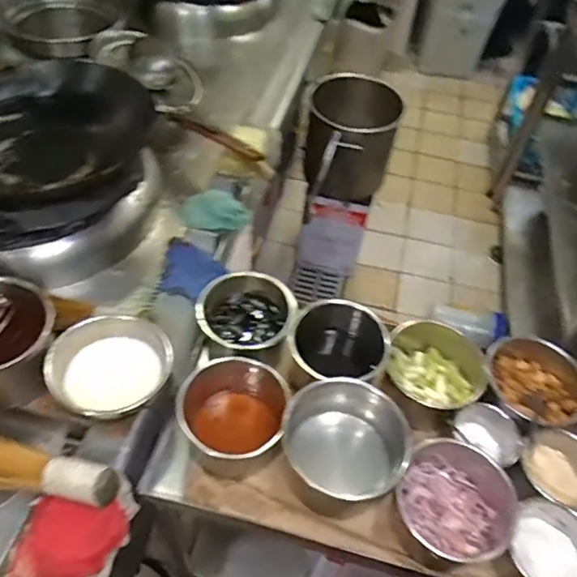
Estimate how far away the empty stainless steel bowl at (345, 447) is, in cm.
79.1
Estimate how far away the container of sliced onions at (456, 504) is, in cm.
75.5
